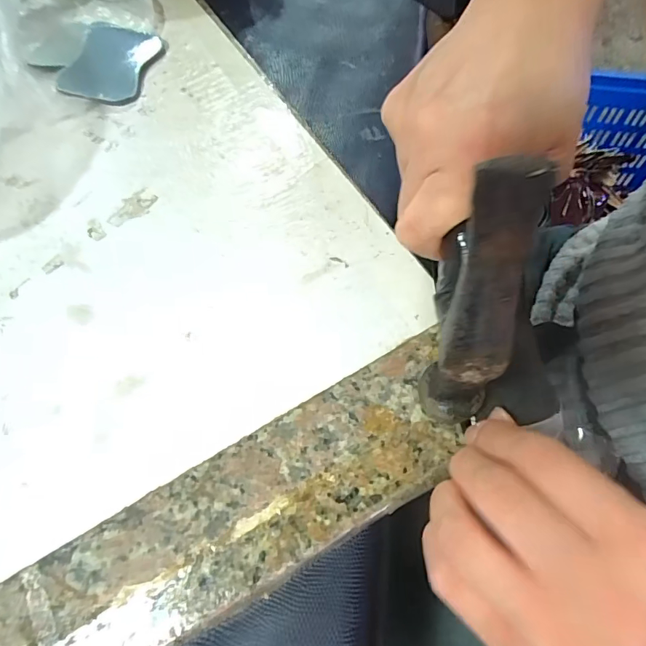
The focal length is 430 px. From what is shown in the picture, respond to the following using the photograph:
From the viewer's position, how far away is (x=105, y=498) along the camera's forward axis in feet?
0.631

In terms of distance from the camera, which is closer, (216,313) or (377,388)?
(377,388)

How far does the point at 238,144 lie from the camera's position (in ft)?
0.932

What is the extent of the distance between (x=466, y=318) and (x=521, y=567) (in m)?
0.081

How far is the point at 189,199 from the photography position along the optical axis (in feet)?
0.873

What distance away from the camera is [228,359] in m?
0.220

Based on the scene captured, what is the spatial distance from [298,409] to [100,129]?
0.240 meters

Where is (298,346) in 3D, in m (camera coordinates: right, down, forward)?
(-0.012, 0.012, 0.221)

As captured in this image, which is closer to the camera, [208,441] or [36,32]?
[208,441]

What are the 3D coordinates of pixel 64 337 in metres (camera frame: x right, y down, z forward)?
(-0.136, 0.008, 0.228)

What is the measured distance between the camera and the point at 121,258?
0.249 meters

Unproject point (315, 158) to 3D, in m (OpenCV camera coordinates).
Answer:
(-0.005, -0.104, 0.276)

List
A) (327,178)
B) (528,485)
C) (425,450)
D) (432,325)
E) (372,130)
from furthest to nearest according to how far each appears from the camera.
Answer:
(372,130) > (327,178) > (432,325) > (425,450) > (528,485)

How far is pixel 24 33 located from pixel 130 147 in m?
0.149

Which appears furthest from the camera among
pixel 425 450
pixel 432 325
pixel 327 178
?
pixel 327 178

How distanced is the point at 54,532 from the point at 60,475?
0.024m

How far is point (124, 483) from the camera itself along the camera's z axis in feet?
0.639

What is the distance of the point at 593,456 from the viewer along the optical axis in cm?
28.2

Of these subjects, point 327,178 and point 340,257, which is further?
point 327,178

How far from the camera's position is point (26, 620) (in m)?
0.174

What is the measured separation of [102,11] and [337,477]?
1.321 ft

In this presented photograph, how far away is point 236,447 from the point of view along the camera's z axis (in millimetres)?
200

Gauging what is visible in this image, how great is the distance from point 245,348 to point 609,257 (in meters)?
0.216
